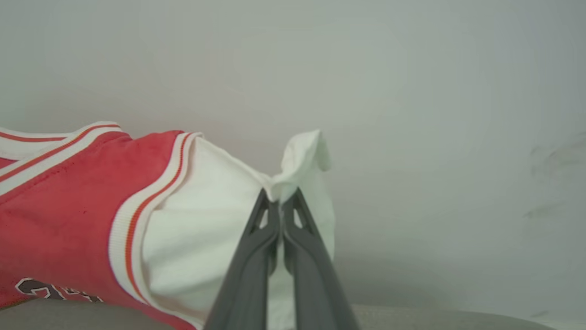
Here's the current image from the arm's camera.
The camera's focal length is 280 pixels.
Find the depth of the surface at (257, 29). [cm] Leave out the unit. 28.0
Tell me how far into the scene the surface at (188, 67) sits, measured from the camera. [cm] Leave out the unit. 30.1
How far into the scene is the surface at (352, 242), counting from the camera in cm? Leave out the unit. 44.2
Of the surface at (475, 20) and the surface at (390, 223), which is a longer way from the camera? surface at (390, 223)
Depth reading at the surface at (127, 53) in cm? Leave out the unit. 29.2
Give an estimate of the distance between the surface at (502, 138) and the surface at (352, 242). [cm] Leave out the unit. 24.5
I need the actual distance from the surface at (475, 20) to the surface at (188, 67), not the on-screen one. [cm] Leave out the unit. 29.5
